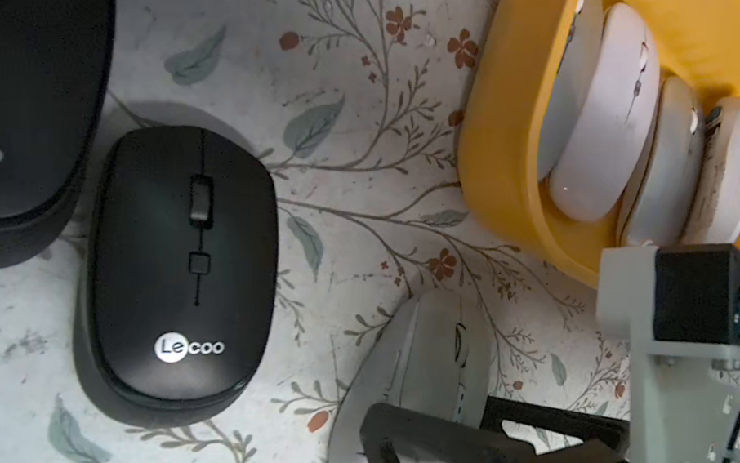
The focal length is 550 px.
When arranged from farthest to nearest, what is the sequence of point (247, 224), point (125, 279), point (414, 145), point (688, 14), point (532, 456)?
point (688, 14), point (414, 145), point (247, 224), point (125, 279), point (532, 456)

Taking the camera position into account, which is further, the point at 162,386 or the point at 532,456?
the point at 162,386

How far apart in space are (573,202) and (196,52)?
188mm

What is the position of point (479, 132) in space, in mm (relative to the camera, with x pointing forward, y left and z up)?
(240, -49, 39)

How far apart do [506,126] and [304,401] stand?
13.8cm

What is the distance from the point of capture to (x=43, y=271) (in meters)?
0.20

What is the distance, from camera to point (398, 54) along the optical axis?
0.25 meters

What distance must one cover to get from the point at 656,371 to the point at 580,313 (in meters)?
0.17

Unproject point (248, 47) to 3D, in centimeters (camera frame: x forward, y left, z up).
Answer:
(21.9, 4.1, 6.0)

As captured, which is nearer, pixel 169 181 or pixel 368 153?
pixel 169 181

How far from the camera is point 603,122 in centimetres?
27.5

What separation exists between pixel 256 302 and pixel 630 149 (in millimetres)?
212

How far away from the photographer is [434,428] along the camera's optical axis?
0.589 ft

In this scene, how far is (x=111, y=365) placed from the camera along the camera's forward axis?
0.18 meters

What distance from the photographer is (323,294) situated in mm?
241

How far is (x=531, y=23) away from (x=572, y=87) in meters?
0.05

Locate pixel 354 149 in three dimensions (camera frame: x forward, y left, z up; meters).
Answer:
(0.243, 0.004, 0.031)

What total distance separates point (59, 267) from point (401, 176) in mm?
132

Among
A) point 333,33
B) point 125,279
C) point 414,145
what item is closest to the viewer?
point 125,279

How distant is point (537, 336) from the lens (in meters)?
0.31

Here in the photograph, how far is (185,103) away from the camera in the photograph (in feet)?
0.69

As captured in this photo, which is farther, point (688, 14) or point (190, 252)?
point (688, 14)

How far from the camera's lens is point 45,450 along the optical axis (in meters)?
0.20
